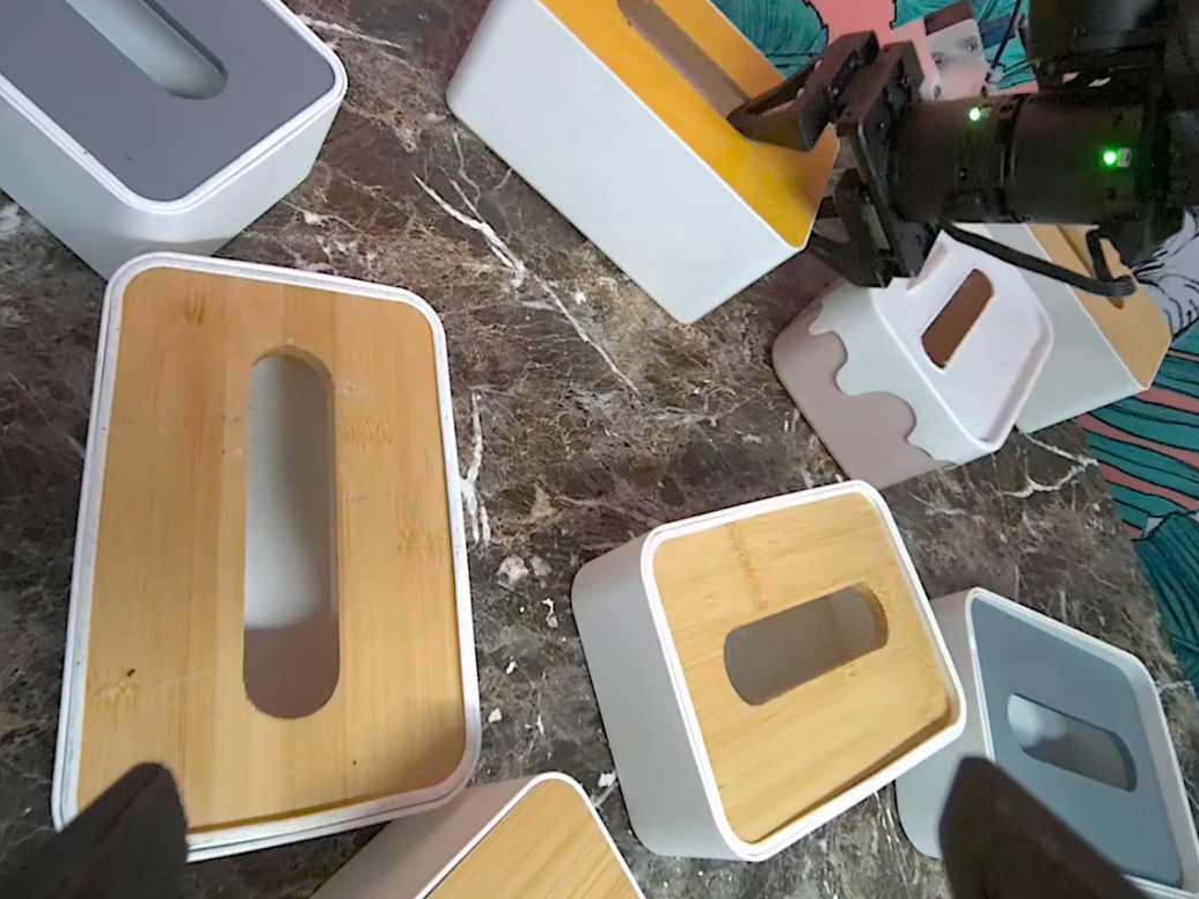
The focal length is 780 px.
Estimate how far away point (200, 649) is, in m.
0.232
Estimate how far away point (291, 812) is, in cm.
22.9
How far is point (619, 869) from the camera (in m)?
0.232
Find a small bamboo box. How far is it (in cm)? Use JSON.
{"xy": [268, 657], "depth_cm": 24.8}
